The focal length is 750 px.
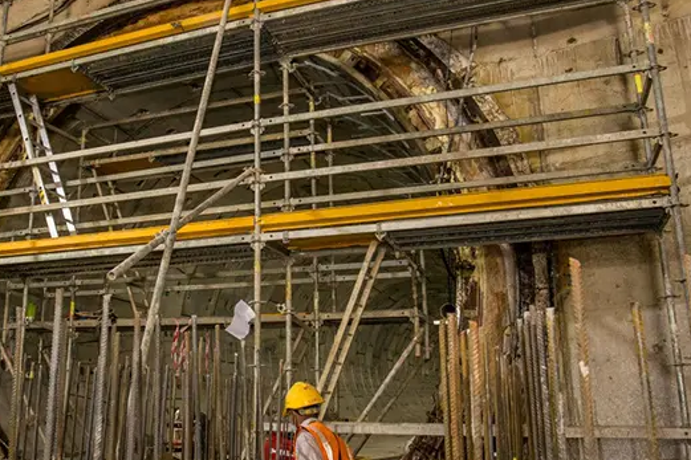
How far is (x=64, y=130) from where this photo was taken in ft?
28.8

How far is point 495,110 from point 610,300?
1806 millimetres

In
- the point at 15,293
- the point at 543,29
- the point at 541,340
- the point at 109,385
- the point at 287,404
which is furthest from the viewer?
the point at 15,293

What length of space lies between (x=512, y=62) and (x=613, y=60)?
0.77 metres

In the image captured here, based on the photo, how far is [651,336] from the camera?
5.80 meters

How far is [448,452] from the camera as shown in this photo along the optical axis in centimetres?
340

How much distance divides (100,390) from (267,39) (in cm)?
438

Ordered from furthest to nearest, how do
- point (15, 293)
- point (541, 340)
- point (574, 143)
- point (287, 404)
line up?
point (15, 293) → point (574, 143) → point (287, 404) → point (541, 340)

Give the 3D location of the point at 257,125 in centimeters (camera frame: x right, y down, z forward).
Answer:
(-68, -79, 562)

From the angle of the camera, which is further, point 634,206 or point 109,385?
point 634,206

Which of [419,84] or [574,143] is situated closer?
[574,143]

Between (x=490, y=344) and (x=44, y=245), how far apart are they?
169 inches

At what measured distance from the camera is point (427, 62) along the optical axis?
6.99 m

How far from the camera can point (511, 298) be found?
20.3 feet

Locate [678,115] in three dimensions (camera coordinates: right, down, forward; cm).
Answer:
(244, -85, 606)

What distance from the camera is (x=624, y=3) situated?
252 inches

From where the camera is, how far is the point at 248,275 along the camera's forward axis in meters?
10.8

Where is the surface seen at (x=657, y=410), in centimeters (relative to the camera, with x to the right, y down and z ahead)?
(214, 127, 567)

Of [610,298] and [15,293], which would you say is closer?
[610,298]

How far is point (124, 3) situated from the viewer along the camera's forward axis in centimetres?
729

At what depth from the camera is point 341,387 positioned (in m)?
15.6

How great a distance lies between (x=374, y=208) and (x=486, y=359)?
2.13 metres

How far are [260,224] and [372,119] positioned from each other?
121 inches
